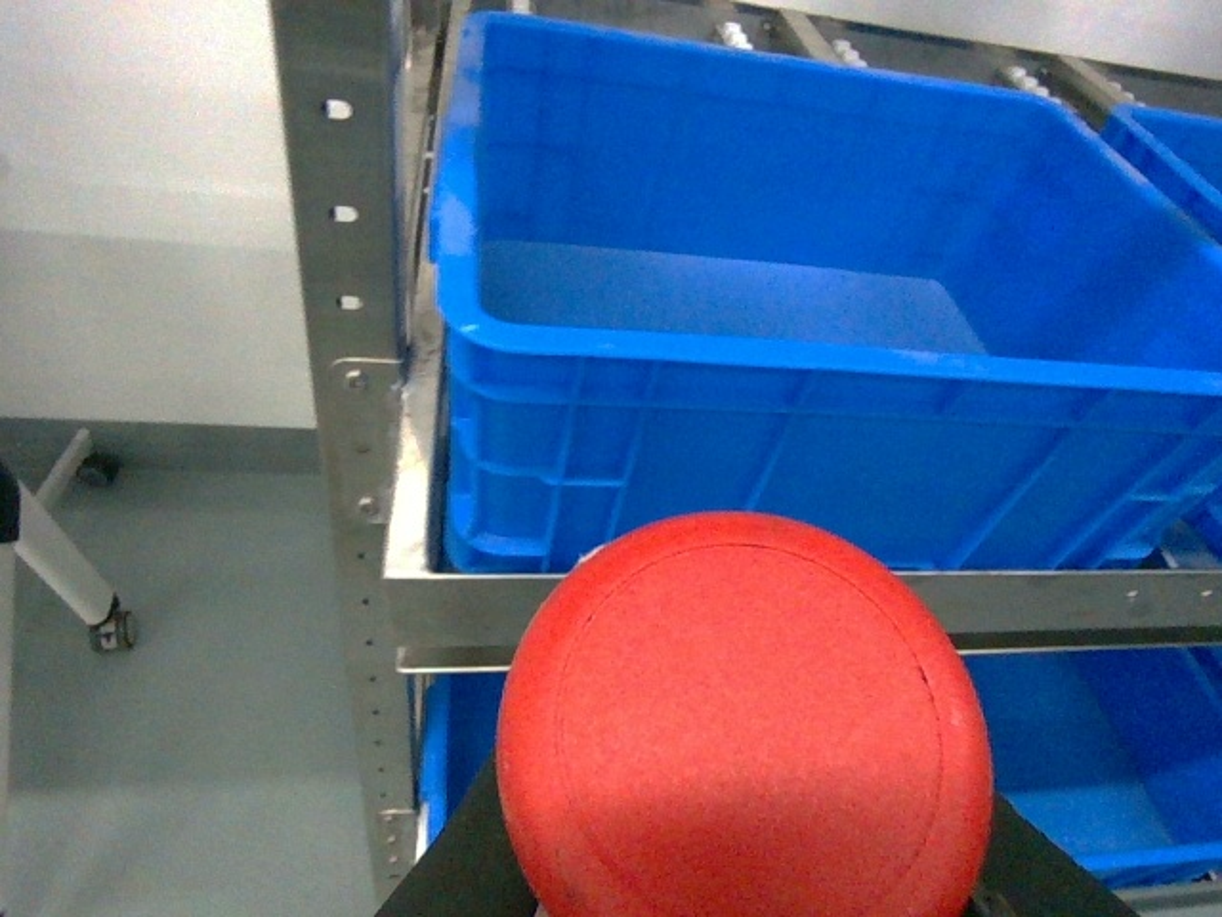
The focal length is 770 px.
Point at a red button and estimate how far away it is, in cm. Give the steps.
Position in the image: (745, 725)
Edge pixels: (501, 715), (980, 715)
Apparent size = 980 - 501 = 479 px
Physical size: about 4.0 cm
Distance from the camera = focal length * physical size / apparent size = 770 * 4.0 / 479 = 6.4 cm
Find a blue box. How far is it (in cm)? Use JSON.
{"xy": [884, 310], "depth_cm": 61.4}
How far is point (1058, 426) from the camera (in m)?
0.343
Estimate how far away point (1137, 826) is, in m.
0.912
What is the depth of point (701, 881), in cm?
6.4
